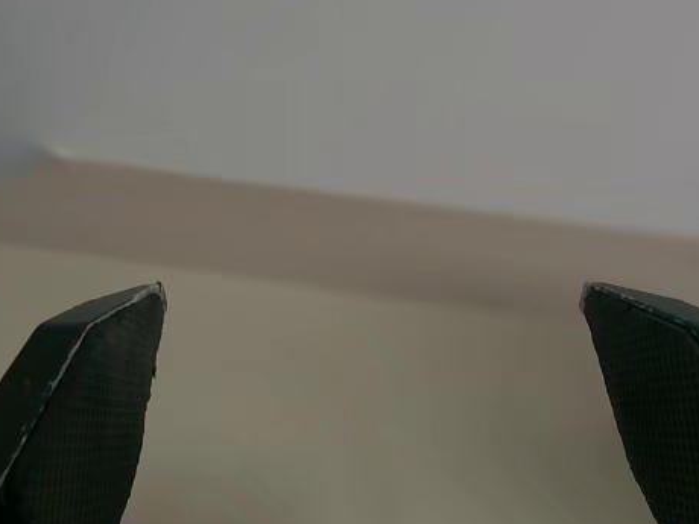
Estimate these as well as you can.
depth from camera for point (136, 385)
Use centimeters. 8.7 cm
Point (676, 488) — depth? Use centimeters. 7.8 cm
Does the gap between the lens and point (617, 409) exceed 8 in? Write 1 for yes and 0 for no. 0
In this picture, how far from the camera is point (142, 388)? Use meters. 0.089 m
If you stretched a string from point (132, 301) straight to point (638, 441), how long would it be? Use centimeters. 7.6 cm
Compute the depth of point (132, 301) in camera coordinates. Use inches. 3.4 in
